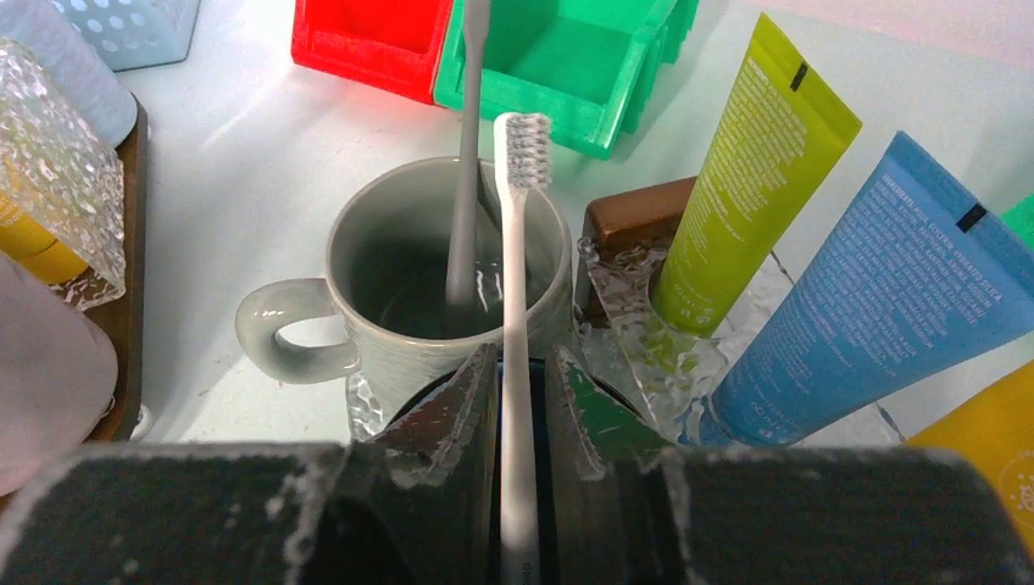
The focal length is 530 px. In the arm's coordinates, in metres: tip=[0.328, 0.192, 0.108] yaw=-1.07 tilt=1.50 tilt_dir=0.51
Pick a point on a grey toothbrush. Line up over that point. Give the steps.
Grey toothbrush: pixel (461, 268)
Where the gripper would land: (535, 465)
Offset right in the image ≈ -0.030 m
Offset up in the image ≈ 0.069 m
Image right, in the arm's axes = (cos(yaw), sin(yaw)) = (cos(-1.07), sin(-1.07)) = (0.480, -0.877)
Image up, in the arm's axes = (-sin(yaw), cos(yaw)) = (0.877, 0.480)
Move = offset right × image right + offset up × image up = -0.030 × (0.480, -0.877) + 0.069 × (0.877, 0.480) = (0.046, 0.059) m
Goal = tip + move = (0.328, 0.192) + (0.046, 0.059) = (0.374, 0.251) m
Distance to move = √(0.046² + 0.059²) = 0.075 m
Already lined up (within 0.02 m)? 0.075 ≥ 0.02, so no
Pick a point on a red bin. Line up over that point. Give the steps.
Red bin: pixel (371, 42)
Where the gripper would land: (535, 465)
Offset right in the image ≈ -0.103 m
Offset up in the image ≈ 0.262 m
Image right, in the arm's axes = (cos(yaw), sin(yaw)) = (cos(-1.07), sin(-1.07)) = (0.480, -0.877)
Image up, in the arm's axes = (-sin(yaw), cos(yaw)) = (0.877, 0.480)
Move = offset right × image right + offset up × image up = -0.103 × (0.480, -0.877) + 0.262 × (0.877, 0.480) = (0.180, 0.216) m
Goal = tip + move = (0.328, 0.192) + (0.180, 0.216) = (0.508, 0.408) m
Distance to move = √(0.180² + 0.216²) = 0.281 m
Already lined up (within 0.02 m)? 0.281 ≥ 0.02, so no
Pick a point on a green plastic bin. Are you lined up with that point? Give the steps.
Green plastic bin: pixel (576, 51)
Where the gripper would land: (535, 465)
Offset right in the image ≈ 0.035 m
Offset up in the image ≈ 0.312 m
Image right, in the arm's axes = (cos(yaw), sin(yaw)) = (cos(-1.07), sin(-1.07)) = (0.480, -0.877)
Image up, in the arm's axes = (-sin(yaw), cos(yaw)) = (0.877, 0.480)
Move = offset right × image right + offset up × image up = 0.035 × (0.480, -0.877) + 0.312 × (0.877, 0.480) = (0.290, 0.119) m
Goal = tip + move = (0.328, 0.192) + (0.290, 0.119) = (0.618, 0.311) m
Distance to move = √(0.290² + 0.119²) = 0.313 m
Lined up (within 0.02 m)? 0.313 ≥ 0.02, so no
